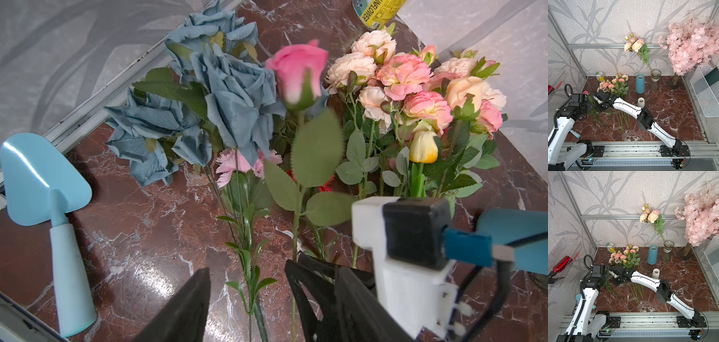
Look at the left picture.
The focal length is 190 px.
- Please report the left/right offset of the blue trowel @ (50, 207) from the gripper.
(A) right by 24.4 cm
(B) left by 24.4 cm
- (B) left by 24.4 cm
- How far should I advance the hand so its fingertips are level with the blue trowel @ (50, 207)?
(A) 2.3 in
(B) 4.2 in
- (B) 4.2 in
